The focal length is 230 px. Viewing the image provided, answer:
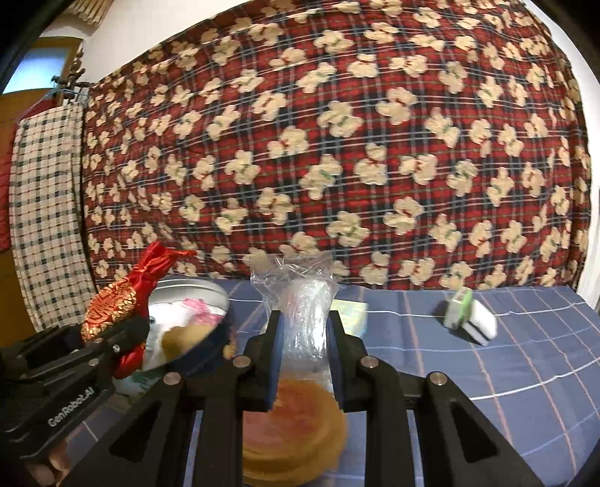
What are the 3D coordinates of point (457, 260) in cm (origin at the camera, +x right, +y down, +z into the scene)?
(32.4, 0.4, 40.5)

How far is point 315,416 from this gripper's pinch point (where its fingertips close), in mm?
84

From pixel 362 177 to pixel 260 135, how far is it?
0.687 feet

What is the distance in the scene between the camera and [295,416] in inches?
5.69

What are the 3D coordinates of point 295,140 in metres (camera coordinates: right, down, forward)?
(-0.014, -0.216, 0.384)

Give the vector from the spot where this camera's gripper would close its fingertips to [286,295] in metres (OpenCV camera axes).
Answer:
(-0.010, -0.015, 0.004)

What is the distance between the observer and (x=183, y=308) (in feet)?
1.015

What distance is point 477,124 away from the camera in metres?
0.296

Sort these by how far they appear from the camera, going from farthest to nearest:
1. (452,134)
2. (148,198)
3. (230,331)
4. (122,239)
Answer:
(122,239) > (148,198) > (452,134) > (230,331)

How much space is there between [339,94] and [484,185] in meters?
0.335

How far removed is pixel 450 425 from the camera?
4.3 cm

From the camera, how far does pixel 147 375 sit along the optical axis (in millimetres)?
159

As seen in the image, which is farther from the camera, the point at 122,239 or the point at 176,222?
the point at 122,239

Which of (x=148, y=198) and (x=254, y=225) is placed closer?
(x=254, y=225)

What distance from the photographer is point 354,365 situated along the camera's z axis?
3.14 inches

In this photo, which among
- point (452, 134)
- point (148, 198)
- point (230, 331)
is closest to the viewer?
point (230, 331)

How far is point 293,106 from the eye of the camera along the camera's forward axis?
36.1 centimetres

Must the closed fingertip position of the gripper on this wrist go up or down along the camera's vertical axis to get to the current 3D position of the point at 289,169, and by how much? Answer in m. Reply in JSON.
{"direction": "up", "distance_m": 0.201}

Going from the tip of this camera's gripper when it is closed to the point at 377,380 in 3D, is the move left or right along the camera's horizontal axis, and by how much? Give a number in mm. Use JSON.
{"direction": "right", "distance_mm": 25}

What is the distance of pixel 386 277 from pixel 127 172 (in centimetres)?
74.3

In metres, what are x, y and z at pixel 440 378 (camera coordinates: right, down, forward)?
(0.050, 0.044, 0.065)

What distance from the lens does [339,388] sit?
7.4cm

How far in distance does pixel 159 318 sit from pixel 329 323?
0.372 m

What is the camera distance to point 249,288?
0.485 metres

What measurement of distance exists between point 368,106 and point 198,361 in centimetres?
45.7

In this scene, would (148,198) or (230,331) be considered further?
(148,198)

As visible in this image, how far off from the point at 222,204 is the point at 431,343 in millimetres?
464
